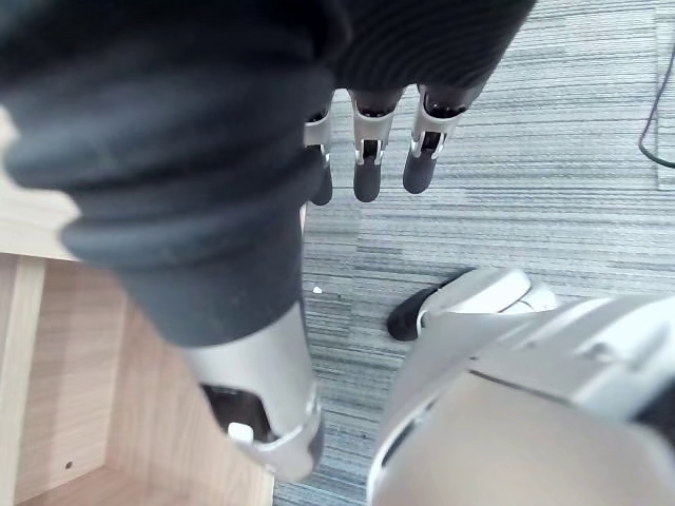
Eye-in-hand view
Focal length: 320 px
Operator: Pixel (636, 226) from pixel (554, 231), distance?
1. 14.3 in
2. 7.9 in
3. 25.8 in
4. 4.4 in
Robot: 4. 4.4 in
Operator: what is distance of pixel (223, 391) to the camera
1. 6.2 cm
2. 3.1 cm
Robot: 1. 6.2 cm
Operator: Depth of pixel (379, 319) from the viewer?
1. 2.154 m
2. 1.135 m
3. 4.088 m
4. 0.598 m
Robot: 4. 0.598 m
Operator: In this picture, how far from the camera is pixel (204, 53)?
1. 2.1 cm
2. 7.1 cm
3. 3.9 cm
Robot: 3. 3.9 cm
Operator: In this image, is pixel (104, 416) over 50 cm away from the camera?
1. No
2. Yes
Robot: 2. Yes
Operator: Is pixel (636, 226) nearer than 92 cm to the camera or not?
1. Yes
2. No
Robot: 1. Yes
